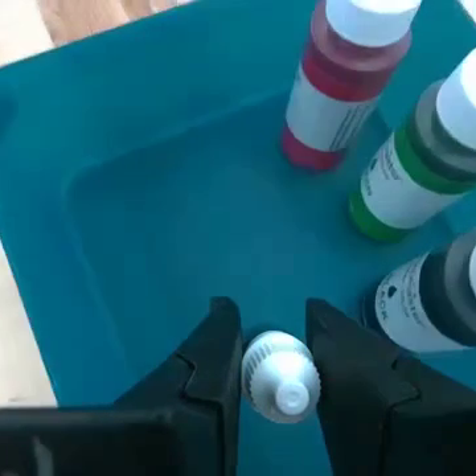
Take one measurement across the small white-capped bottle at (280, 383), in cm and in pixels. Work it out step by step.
True size ≈ 2.1 cm
Opposite edges: (280, 331), (280, 423)
Apparent size = 423 − 331 = 92 px
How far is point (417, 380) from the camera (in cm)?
6.5
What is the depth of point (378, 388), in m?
0.063
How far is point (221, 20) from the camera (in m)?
0.167
